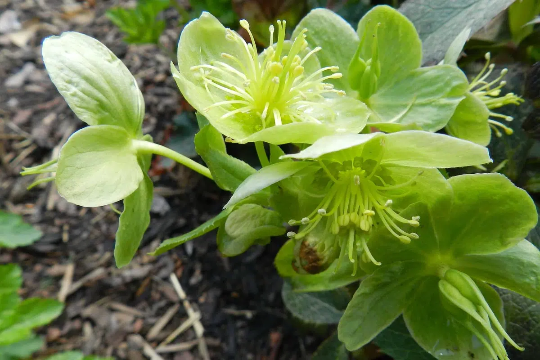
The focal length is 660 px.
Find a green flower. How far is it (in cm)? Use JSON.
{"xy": [363, 184], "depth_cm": 12.1}
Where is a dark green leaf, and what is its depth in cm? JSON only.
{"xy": [192, 232], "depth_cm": 12.5}
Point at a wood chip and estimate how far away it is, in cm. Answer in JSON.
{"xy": [162, 322], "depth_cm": 23.9}
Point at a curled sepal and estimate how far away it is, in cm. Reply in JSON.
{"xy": [94, 82], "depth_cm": 12.7}
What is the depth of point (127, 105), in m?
0.133
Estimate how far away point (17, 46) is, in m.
0.331
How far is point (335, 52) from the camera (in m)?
0.145
